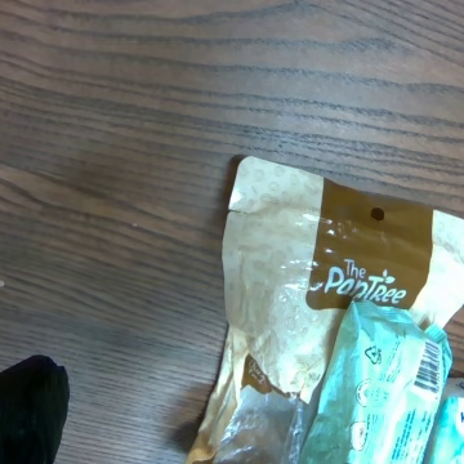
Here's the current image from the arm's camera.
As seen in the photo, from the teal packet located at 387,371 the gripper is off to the left.
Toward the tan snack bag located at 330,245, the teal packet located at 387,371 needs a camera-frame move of 27 mm left, 61 mm up and 0 mm forward.
